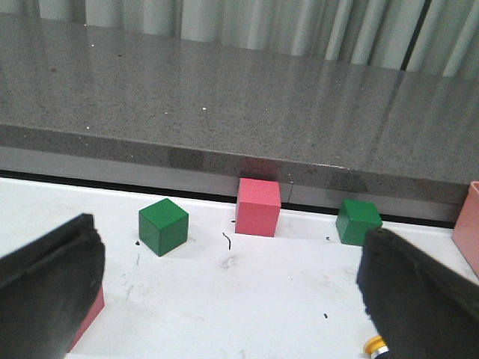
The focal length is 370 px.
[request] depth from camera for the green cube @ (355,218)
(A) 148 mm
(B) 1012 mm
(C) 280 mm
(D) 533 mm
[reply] D
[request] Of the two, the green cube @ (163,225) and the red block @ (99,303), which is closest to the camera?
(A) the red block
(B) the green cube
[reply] A
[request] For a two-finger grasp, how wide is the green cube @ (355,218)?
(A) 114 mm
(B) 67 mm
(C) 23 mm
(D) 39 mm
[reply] B
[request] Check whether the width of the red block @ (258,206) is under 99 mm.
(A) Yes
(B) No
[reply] A
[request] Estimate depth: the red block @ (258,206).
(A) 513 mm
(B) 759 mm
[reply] A
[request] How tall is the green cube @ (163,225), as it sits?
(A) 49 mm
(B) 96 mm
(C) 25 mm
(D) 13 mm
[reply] A
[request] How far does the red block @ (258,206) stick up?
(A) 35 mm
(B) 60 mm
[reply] B
